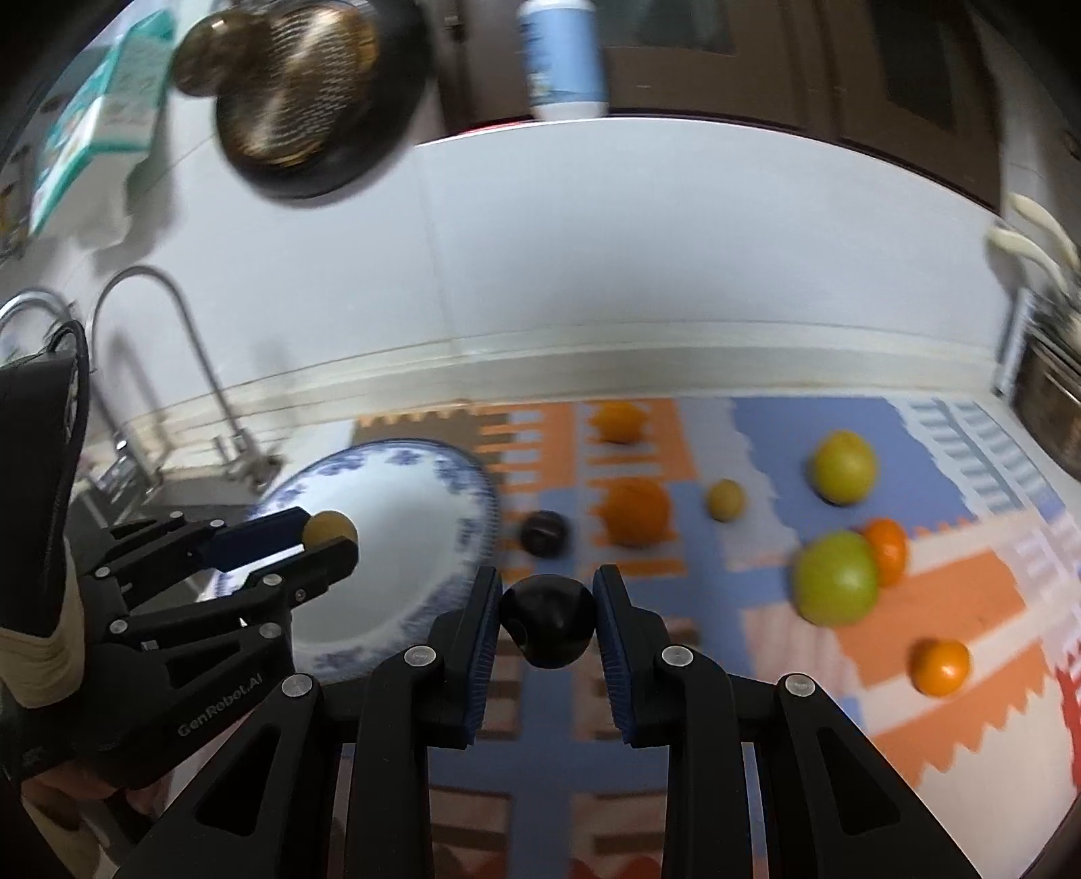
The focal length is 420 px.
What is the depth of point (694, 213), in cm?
28.0
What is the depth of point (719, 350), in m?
0.343
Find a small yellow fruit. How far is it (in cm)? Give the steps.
Location: (725, 498)
Opposite edges: (710, 516), (740, 486)
Size in the image = sqrt((740 - 710)^2 + (516 - 486)^2) = 42 px
Real size ≈ 2.5 cm
Distance from the camera = focal length * real size / size in the image = 420 * 2.5 / 42 = 25.0 cm
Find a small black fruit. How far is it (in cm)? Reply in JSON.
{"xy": [548, 619], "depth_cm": 10.4}
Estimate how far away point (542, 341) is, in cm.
36.3
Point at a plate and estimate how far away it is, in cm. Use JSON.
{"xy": [432, 487], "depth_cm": 28.6}
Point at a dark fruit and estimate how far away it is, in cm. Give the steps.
Location: (543, 533)
Opposite edges: (518, 532), (570, 537)
Size in the image = sqrt((570 - 518)^2 + (537 - 532)^2) = 52 px
Real size ≈ 2.9 cm
Distance from the camera = focal length * real size / size in the image = 420 * 2.9 / 52 = 23.4 cm
